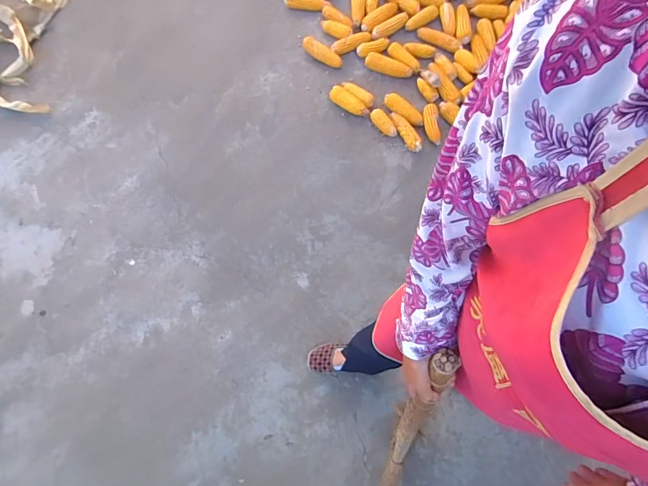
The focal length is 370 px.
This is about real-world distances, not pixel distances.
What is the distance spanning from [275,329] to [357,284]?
315mm

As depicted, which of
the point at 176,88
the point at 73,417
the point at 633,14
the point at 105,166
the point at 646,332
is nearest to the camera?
the point at 633,14

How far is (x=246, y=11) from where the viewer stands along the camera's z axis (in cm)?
171.5

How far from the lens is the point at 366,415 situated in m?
1.143

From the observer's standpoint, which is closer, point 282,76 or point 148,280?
point 148,280

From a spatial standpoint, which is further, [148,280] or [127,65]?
[127,65]

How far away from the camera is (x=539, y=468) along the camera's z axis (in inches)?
44.33

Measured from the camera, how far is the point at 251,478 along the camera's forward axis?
1092 millimetres

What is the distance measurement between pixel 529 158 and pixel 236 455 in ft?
3.881

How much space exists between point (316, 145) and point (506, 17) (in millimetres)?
1090

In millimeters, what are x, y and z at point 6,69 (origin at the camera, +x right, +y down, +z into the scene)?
(-1398, -762, 1643)

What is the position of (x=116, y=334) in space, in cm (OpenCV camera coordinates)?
(-69.4, 30.6, 125.1)

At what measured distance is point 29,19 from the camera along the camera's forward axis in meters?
1.714

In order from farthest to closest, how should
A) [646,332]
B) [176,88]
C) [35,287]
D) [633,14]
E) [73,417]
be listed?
[176,88], [35,287], [73,417], [646,332], [633,14]

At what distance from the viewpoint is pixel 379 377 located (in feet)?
3.884

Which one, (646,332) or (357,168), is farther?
(357,168)

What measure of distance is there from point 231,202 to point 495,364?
1173 millimetres

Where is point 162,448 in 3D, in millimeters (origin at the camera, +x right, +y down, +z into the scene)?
(-492, 629, 1140)

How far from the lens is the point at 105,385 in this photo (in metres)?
1.202

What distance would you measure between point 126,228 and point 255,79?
817 millimetres

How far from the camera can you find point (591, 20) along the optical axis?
0.181 m

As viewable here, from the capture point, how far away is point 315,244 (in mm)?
1333

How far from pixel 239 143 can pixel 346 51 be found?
0.650 m
